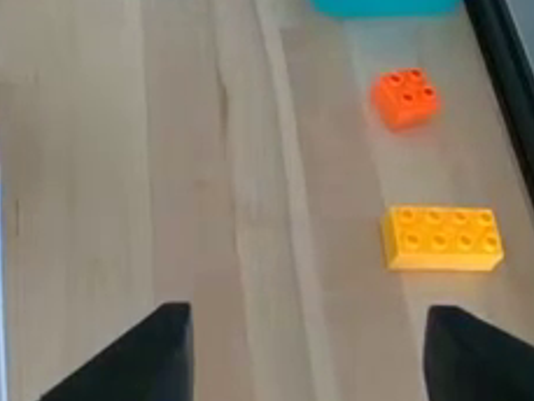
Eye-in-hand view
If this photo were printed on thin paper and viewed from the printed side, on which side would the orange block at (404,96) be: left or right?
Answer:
right
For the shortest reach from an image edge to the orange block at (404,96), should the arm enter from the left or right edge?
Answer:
right
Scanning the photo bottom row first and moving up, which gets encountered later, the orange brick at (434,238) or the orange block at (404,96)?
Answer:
the orange block
